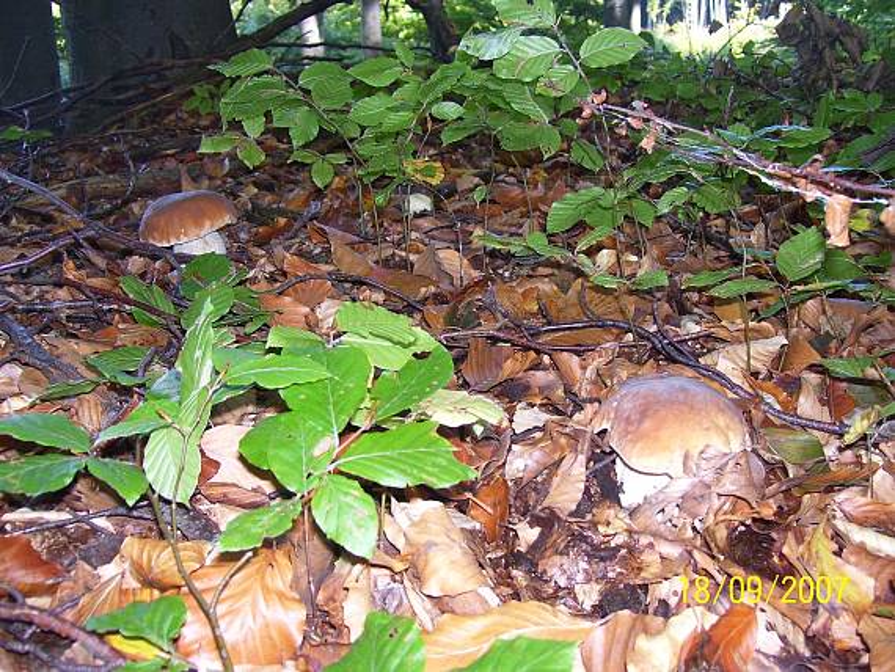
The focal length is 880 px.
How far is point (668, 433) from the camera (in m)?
0.615
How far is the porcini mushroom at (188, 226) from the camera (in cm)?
103.4
